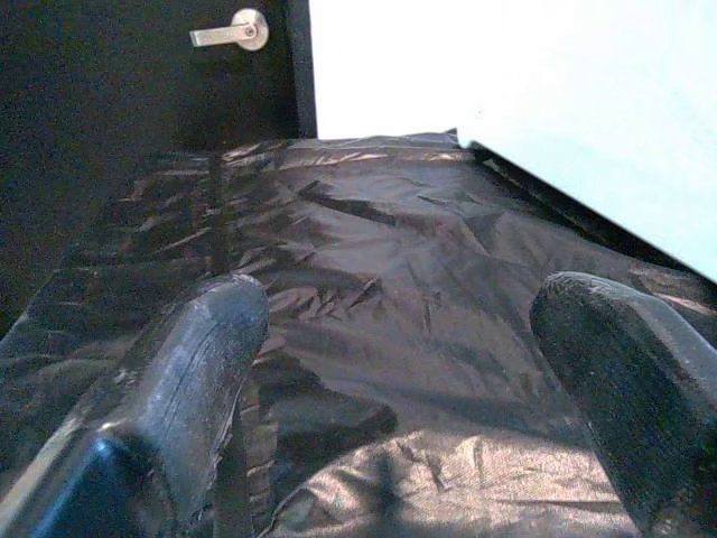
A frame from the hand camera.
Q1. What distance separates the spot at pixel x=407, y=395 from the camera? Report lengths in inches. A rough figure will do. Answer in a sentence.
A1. The spot at pixel x=407, y=395 appears at a camera distance of 9 in.

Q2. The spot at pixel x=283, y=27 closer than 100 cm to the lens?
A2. yes

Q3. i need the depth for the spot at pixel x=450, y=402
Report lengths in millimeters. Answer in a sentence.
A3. The spot at pixel x=450, y=402 sits 227 mm from the camera.

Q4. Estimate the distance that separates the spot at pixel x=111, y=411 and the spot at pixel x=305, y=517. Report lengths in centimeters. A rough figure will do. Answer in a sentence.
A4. The distance separating the spot at pixel x=111, y=411 and the spot at pixel x=305, y=517 is roughly 15 cm.

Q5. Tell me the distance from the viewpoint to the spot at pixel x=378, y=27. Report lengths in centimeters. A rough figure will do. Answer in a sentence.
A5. The distance from the camera to the spot at pixel x=378, y=27 is 71 cm.

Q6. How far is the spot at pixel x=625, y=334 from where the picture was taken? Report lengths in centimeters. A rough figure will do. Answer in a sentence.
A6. Seen from the camera, the spot at pixel x=625, y=334 lies at a depth of 7 cm.

